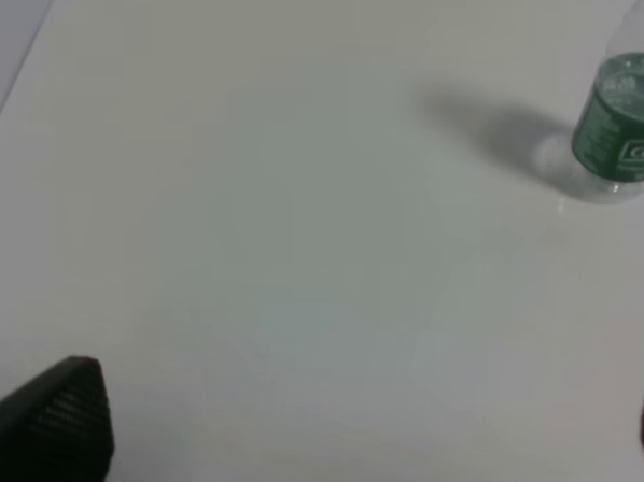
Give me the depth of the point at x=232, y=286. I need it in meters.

0.387 m, roughly.

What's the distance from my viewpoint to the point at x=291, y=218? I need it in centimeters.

Roughly 41.8 cm.

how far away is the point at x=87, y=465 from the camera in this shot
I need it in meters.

Approximately 0.115 m.

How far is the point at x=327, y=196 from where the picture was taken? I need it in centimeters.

Depth: 43.0 cm.

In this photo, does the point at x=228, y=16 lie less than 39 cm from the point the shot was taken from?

no

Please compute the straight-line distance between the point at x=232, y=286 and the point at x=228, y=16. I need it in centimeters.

Estimated: 27.2 cm.

